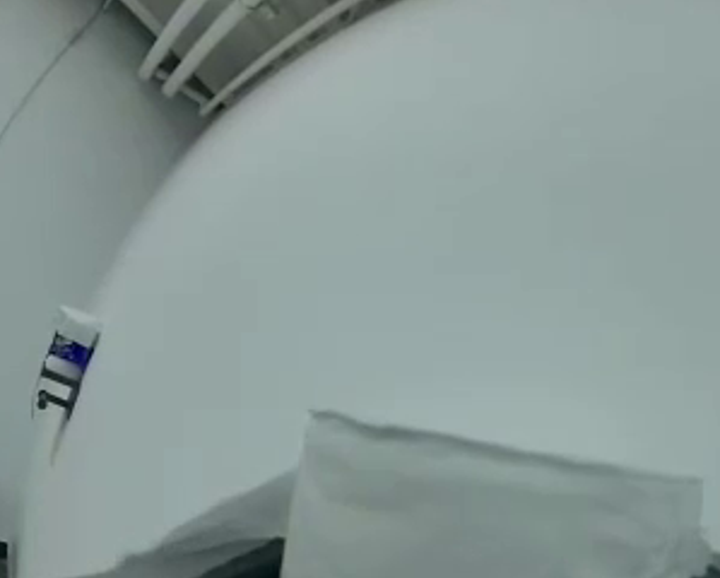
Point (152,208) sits 153.4 centimeters from the camera.
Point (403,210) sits 28.9 centimeters from the camera.
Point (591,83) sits 25.3 centimeters from the camera.
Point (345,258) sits 29.8 centimeters from the camera.
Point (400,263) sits 25.1 centimeters from the camera.
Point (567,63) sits 29.3 centimeters from the camera.
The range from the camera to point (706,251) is 12.1 centimeters.
